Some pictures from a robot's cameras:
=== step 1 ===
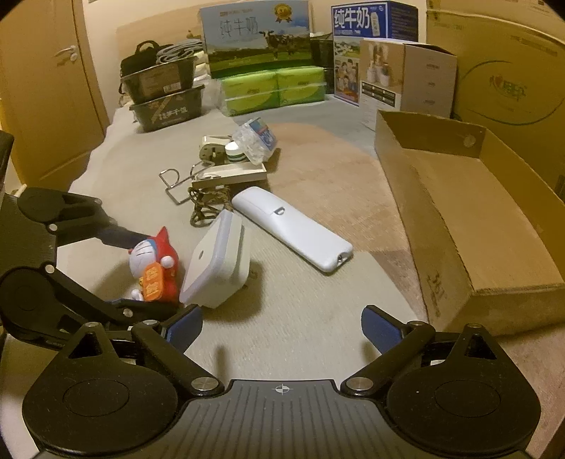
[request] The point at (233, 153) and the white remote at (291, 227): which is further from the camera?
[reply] The point at (233, 153)
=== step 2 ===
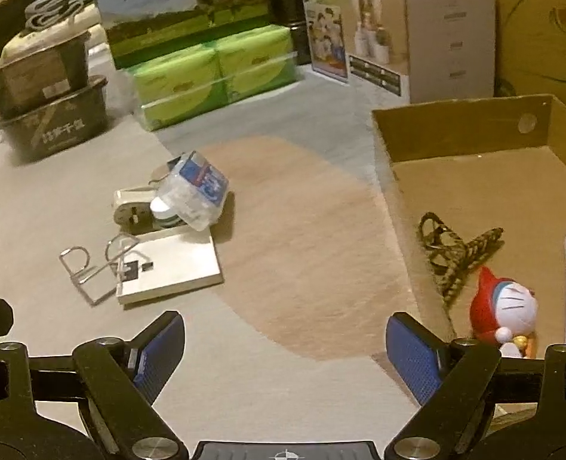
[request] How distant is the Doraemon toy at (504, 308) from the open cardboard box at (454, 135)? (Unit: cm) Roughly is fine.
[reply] Approx. 25 centimetres
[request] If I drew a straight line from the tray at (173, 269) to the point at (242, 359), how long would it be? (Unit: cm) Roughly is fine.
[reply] Approx. 12 centimetres
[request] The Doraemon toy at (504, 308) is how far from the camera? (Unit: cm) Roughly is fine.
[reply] Approx. 24 centimetres
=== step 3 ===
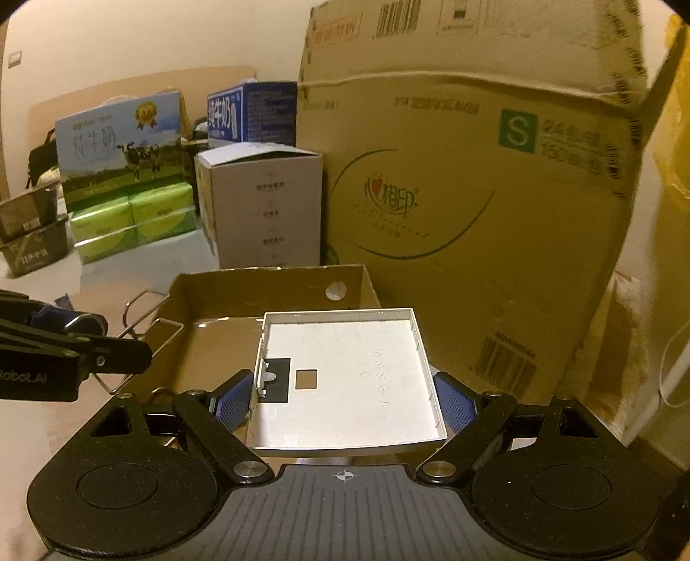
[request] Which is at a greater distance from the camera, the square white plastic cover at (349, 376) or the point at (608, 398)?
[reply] The point at (608, 398)
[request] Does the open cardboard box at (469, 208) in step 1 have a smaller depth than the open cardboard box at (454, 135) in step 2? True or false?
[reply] True
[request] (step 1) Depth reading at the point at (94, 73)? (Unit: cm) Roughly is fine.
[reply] Approx. 108 centimetres
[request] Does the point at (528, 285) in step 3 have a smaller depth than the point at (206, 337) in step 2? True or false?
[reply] True
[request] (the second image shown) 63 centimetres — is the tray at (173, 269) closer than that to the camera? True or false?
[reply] True
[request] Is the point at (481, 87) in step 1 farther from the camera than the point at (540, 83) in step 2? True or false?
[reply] False
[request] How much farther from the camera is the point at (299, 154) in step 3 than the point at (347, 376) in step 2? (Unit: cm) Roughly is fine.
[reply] 6 centimetres
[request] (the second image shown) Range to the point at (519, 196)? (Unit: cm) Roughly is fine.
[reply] Approx. 38 centimetres
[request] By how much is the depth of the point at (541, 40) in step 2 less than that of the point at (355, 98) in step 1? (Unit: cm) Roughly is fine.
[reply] 18 centimetres
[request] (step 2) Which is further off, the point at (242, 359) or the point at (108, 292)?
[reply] The point at (108, 292)
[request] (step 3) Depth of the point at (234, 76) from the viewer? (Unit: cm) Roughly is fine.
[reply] Approx. 144 centimetres
